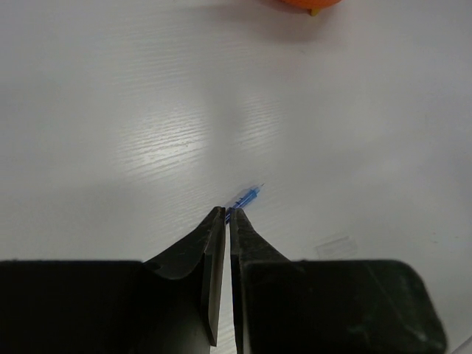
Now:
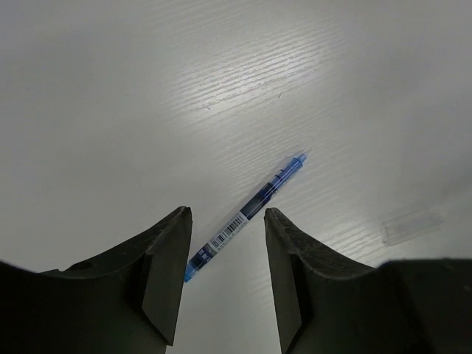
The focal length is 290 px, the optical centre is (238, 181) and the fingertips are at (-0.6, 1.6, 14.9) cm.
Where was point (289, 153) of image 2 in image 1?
[246, 186]
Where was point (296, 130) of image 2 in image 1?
[252, 169]
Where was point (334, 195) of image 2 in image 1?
[279, 222]
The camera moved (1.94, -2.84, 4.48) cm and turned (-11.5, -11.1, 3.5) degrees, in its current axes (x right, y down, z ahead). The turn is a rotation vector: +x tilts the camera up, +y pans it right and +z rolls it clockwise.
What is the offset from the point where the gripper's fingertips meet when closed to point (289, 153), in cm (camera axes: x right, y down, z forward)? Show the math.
In image 1: (246, 186)
Lens distortion: small
Without the rotation = (246, 186) rotated by (11.5, 11.1, -3.5) degrees = (303, 124)
Parallax in y = 124 - 153 = -29 px
Pixels from centre = 124 - 181 = -57 px
Depth = (focal length * move down - pixels from centre * move ahead) / parallax = (290 * (-2.84) - (-57) * 4.48) / (-29) = (-823.6 - (-255.36)) / (-29) = -568.24 / (-29) = 19.6 cm
Right of the camera = (x - centre x) * depth / focal length = (289 - 238) * 19.6 / 290 = 3.4 cm
Down from the camera = (y - centre y) * depth / focal length = (153 - 181) * 19.6 / 290 = -1.9 cm
Offset = (right, down, depth) - fingertips = (3.4, -1.9, 19.6) - (-0.6, 1.6, 14.9) = (4.0, -3.5, 4.7) cm
Is that point where the fingertips would close? no
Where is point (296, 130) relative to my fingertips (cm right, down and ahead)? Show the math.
In image 1: (252, 169)
Lens distortion: small
Without the rotation = (252, 169) rotated by (11.5, 11.1, -3.5) degrees = (308, 105)
Parallax in y = 105 - 130 = -25 px
Pixels from centre = 105 - 181 = -76 px
Depth = (focal length * move down - pixels from centre * move ahead) / parallax = (290 * (-2.84) - (-76) * 4.48) / (-25) = (-823.6 - (-340.48)) / (-25) = -483.12 / (-25) = 19.3 cm
Right of the camera = (x - centre x) * depth / focal length = (296 - 238) * 19.3 / 290 = 3.9 cm
Down from the camera = (y - centre y) * depth / focal length = (130 - 181) * 19.3 / 290 = -3.4 cm
Offset = (right, down, depth) - fingertips = (3.9, -3.4, 19.3) - (-0.6, 1.6, 14.9) = (4.5, -5.0, 4.4) cm
Is that point where the fingertips would close? no
